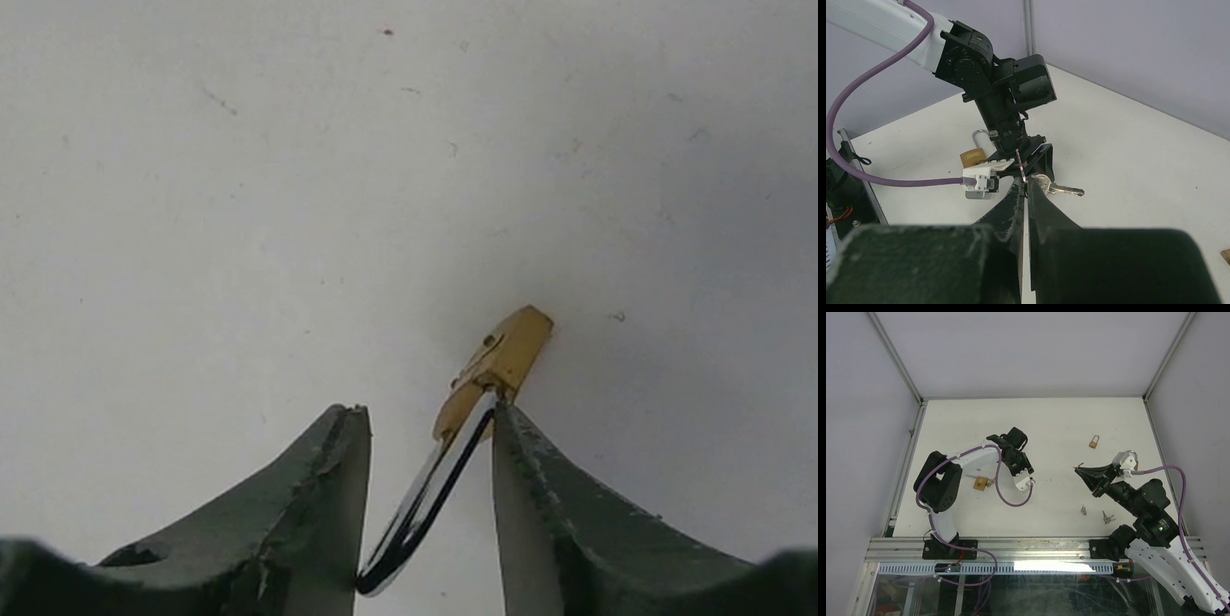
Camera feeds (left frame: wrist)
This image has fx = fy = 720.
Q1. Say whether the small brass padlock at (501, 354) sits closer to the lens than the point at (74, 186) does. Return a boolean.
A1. True

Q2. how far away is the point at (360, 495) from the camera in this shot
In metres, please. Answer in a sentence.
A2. From the lens, the point at (360, 495) is about 0.130 m away.

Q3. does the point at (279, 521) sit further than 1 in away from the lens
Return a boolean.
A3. True

